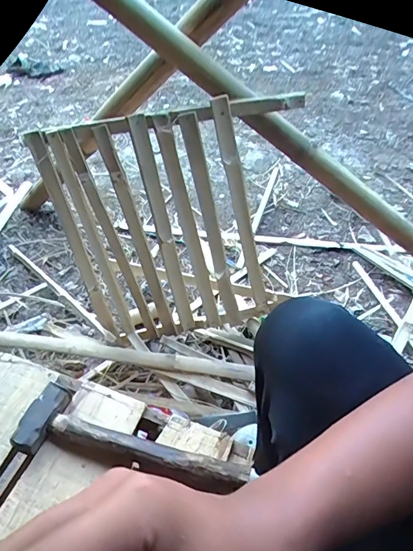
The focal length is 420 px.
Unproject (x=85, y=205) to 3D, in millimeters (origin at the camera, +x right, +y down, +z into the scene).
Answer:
(-227, -131, 783)

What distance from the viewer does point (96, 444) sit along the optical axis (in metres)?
0.48

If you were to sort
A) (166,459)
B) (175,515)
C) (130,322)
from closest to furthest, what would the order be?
1. (175,515)
2. (166,459)
3. (130,322)

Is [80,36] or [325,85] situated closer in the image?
[325,85]

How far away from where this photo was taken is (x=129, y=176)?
0.75 m

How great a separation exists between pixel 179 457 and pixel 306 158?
0.52 metres

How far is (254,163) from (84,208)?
80.6 centimetres

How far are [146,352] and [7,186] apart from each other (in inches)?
33.66

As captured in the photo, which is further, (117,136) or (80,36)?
(80,36)

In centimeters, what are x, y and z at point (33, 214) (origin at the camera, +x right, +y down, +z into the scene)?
(-52.6, -18.7, 127.0)

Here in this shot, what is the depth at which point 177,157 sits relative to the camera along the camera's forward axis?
2.382ft

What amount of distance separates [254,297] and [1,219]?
0.81 m

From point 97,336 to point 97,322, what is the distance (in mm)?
60

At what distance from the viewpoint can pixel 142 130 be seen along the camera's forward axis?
0.70 meters

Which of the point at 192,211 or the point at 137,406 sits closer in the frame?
the point at 137,406

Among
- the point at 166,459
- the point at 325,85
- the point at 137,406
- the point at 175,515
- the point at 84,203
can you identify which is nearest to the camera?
the point at 175,515

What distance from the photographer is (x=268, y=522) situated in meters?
0.20

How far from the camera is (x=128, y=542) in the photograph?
157 mm

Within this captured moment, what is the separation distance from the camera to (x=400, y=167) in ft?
4.63

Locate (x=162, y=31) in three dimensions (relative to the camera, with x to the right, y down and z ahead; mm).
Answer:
(-70, -389, 663)

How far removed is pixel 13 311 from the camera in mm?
1028

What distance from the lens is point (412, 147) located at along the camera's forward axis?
1.50m

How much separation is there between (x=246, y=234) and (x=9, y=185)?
94.8 centimetres
